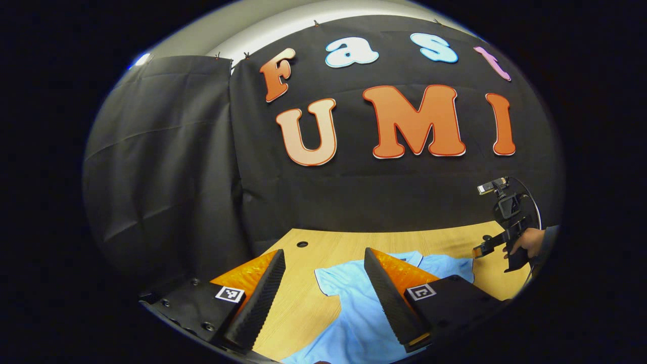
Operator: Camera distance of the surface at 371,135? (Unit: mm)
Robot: 576 millimeters
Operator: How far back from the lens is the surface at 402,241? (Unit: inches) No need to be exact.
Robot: 24 inches
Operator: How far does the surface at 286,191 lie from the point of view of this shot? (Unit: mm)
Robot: 819 millimeters
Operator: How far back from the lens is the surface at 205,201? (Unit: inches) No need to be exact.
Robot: 27 inches
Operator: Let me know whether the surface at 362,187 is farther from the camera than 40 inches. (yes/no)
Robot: no
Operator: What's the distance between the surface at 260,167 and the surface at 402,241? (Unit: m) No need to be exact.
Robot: 0.82 meters
